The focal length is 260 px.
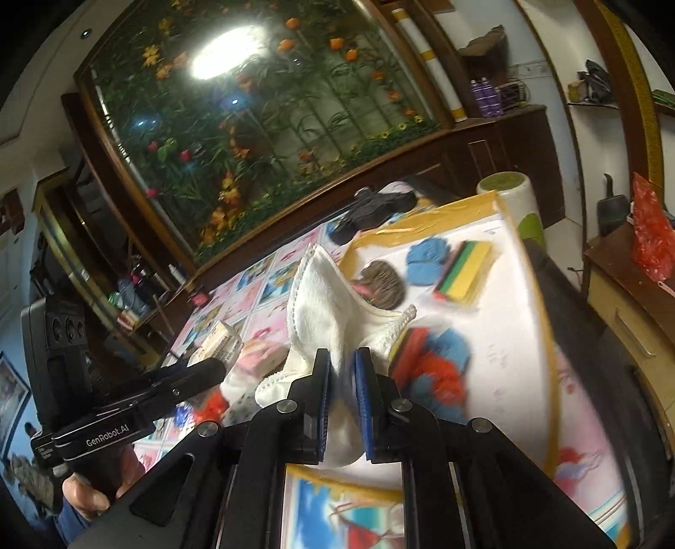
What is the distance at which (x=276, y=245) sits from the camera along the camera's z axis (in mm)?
792

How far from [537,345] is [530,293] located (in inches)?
1.82

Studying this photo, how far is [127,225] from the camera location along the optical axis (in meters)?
1.377

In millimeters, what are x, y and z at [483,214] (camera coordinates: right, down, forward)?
(178, -95, 293)

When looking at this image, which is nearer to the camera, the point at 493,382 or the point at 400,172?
the point at 493,382

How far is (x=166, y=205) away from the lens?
1.404 meters

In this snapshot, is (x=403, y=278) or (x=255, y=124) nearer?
(x=403, y=278)

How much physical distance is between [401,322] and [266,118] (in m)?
1.461

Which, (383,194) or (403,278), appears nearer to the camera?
(403,278)

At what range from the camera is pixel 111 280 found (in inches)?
71.89

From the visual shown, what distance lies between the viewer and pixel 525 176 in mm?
922

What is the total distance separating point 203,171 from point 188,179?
4.44 inches

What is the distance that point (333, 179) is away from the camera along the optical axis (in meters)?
1.299

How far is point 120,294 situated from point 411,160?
214.6cm

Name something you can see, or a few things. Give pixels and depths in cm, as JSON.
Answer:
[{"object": "white cloth", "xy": [333, 312], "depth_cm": 12.2}]

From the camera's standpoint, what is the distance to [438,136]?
1075mm

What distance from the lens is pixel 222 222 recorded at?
1.448m

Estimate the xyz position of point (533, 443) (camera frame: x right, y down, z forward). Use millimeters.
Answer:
(109, 86, 104)
